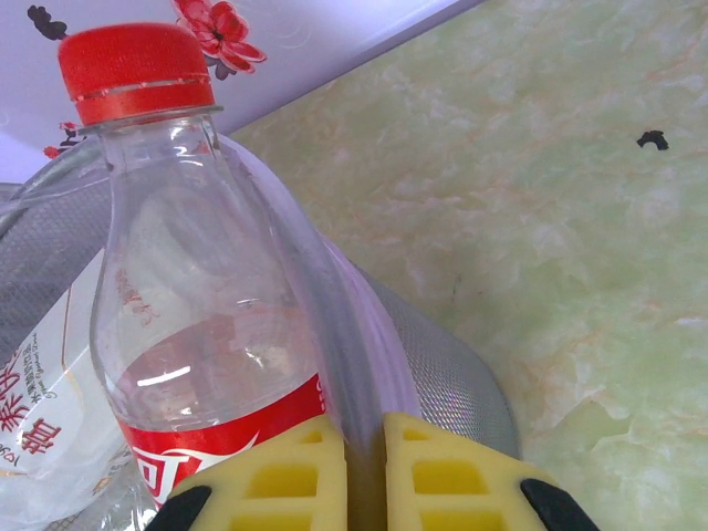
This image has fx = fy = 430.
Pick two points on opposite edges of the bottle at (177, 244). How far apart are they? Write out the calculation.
Real span ~ 4.5 cm
Opposite edges: (100, 275), (263, 212)
Span in the image = sqrt((263 - 100)**2 + (275 - 212)**2) = 175 px
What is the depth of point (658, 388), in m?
0.284
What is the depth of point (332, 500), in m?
0.061
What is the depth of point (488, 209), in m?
0.382
